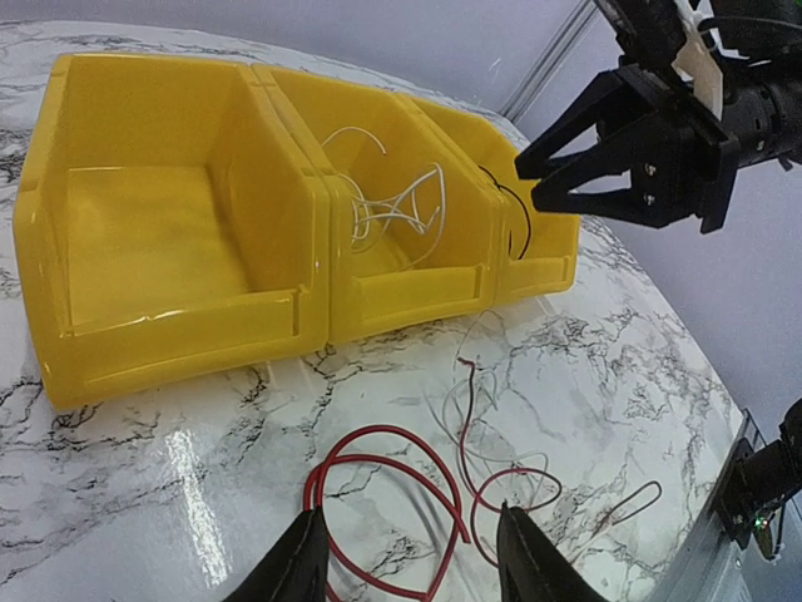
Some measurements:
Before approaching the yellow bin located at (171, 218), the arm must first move 5 inches left and 2 inches up.
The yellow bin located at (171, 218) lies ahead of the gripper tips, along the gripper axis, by 6 inches.
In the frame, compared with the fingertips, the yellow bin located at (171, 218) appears higher.
